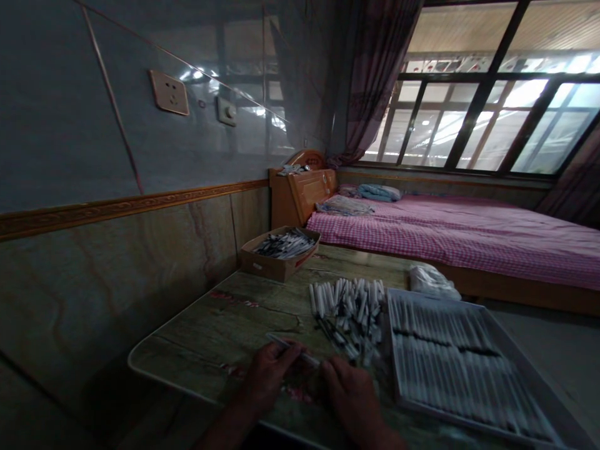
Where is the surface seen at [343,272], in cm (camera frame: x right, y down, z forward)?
(15.2, 22.0, 67.9)

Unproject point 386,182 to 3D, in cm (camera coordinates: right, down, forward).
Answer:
(118.4, -76.5, 257.2)

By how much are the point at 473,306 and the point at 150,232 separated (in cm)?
90.1

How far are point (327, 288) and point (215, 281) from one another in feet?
1.577

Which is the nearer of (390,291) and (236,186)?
(390,291)

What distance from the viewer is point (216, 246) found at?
79.4cm

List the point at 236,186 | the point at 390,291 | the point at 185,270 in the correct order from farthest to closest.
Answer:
the point at 236,186, the point at 185,270, the point at 390,291

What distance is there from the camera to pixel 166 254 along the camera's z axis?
602mm

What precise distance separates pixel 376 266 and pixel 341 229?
0.355 meters

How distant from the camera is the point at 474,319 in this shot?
0.466 meters

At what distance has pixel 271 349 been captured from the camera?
0.350 m

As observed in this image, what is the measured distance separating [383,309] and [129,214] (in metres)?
0.686

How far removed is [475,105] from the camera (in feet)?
5.786

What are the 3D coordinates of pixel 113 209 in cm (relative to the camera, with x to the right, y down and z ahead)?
(-39.2, -4.6, 45.2)

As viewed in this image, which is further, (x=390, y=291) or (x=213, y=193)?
(x=213, y=193)

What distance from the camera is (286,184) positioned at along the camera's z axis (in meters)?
1.035

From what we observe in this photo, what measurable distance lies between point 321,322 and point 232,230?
0.593 meters

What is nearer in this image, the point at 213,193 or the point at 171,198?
the point at 171,198

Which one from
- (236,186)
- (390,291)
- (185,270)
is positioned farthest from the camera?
(236,186)

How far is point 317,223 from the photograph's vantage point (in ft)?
3.526

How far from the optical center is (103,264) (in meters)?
0.470

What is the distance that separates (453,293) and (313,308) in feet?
1.273

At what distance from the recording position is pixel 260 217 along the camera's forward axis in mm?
1092
